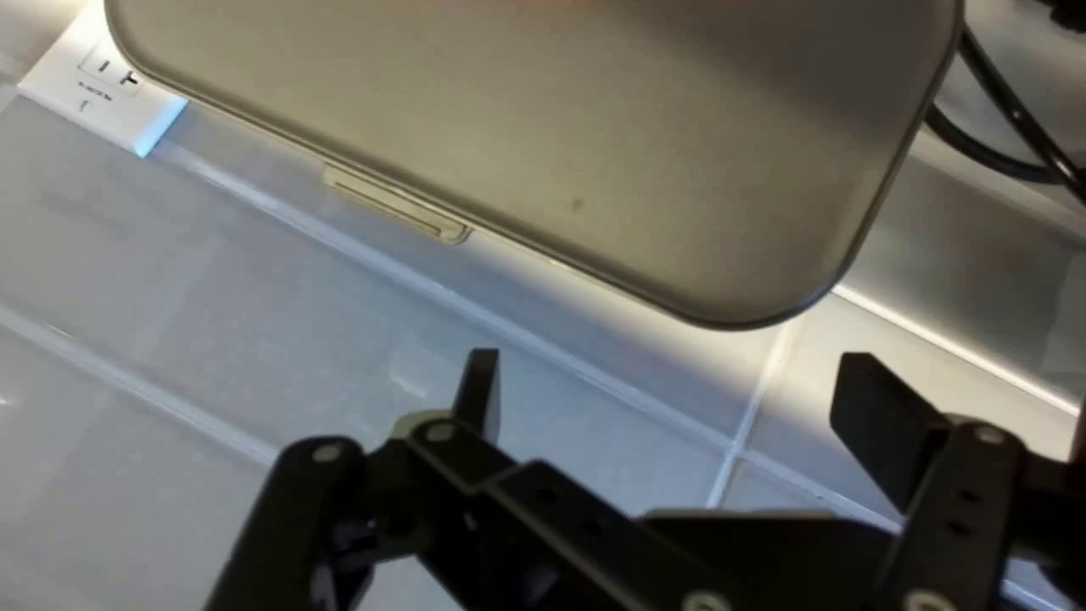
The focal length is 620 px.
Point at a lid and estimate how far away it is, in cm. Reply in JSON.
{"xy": [543, 161], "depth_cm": 16.6}
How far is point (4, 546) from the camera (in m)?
0.26
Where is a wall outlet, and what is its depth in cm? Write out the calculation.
Pixel: (103, 85)
Edge pixels: (56, 42), (164, 134)
Apparent size = √((164 − 56)² + (134 − 42)²) = 142 px
True size ≈ 7.3 cm
Depth = focal length × true size ÷ apparent size = 620 × 7.3 ÷ 142 = 31.9 cm
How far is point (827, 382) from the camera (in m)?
0.32
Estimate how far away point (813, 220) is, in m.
0.15
